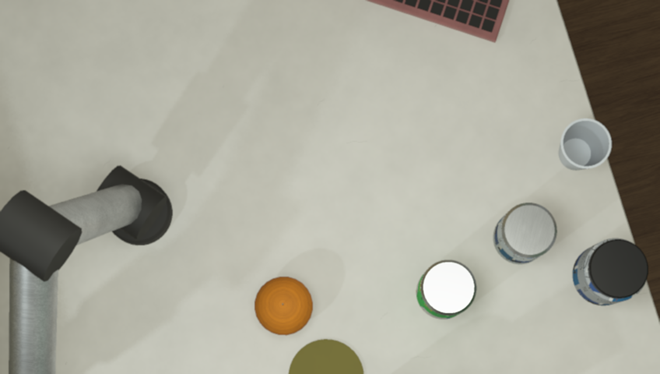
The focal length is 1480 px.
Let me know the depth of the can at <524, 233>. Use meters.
1.95

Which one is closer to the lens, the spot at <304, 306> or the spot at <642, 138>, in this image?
spot at <304, 306>

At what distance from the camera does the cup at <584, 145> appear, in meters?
2.08

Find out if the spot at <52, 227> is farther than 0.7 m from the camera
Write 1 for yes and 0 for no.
1

